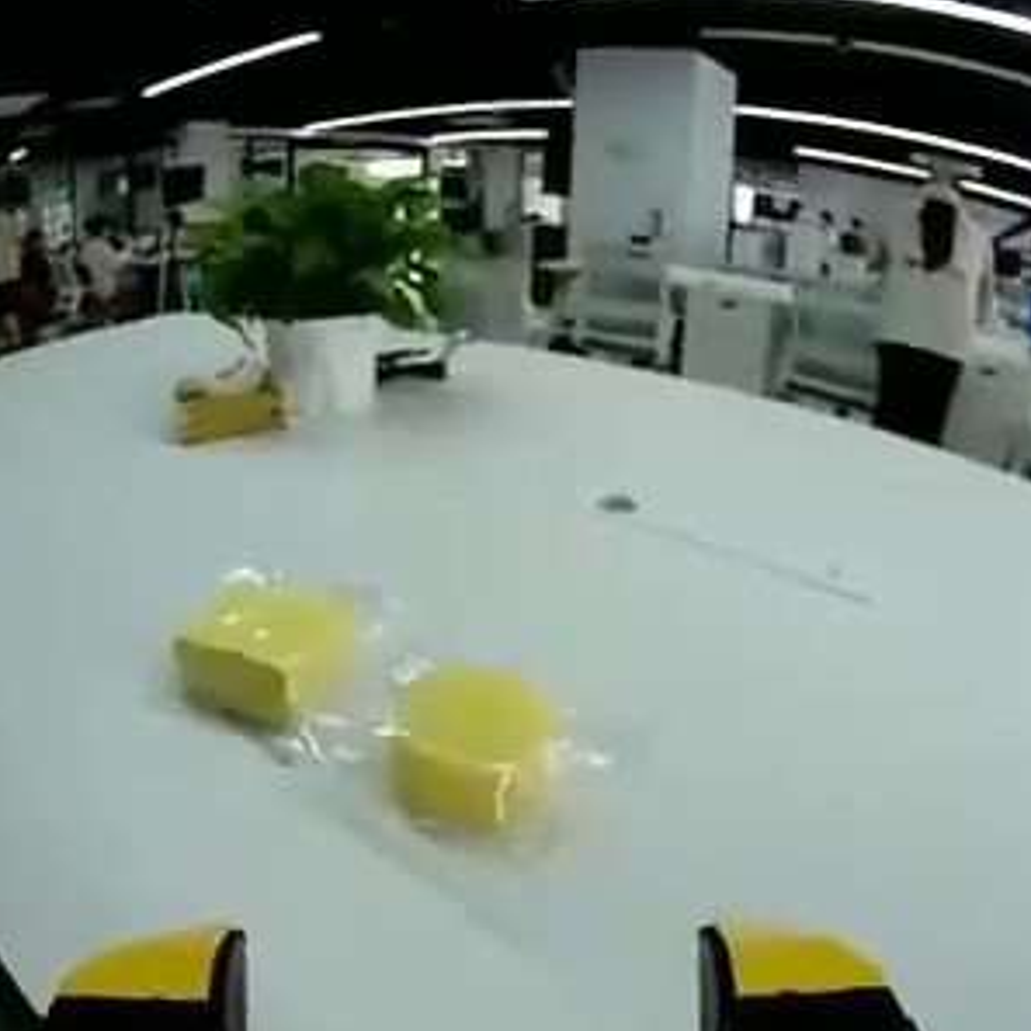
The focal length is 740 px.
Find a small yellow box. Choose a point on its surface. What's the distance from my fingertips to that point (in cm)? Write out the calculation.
Where the fingertips would meet: pixel (532, 911), depth ≈ 12.8 cm
Small yellow box: pixel (477, 730), depth ≈ 33.9 cm
Ahead = object depth − fingertip depth = 33.9 − 12.8 = 21.1 cm
Right of the fingertips ≈ -0.9 cm
Down from the fingertips ≈ 0.0 cm
Total distance = √(ahead² + right² + down²) = √(21.1² + (-0.9)² + 0.0²) = 21.1 cm
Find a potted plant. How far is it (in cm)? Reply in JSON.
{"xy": [314, 262], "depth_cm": 74.6}
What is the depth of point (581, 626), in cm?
48.6
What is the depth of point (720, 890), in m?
0.298
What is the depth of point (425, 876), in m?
0.308
